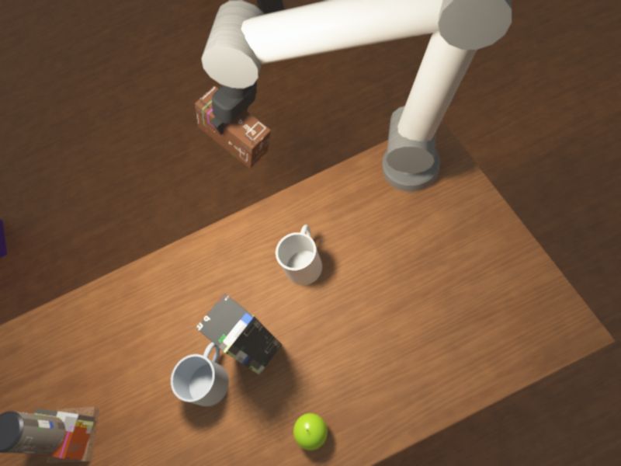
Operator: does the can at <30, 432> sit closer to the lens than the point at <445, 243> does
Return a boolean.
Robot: True
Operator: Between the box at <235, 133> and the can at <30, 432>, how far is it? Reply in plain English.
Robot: Straight line: 68.6cm.
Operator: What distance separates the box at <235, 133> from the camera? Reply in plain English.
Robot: Close to 103.7cm.
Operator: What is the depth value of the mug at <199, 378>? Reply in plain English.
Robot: Estimated at 98.6cm.
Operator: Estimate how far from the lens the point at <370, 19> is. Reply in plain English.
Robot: That's 72.0cm.
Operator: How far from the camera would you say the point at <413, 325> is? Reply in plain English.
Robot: Close to 96.3cm.
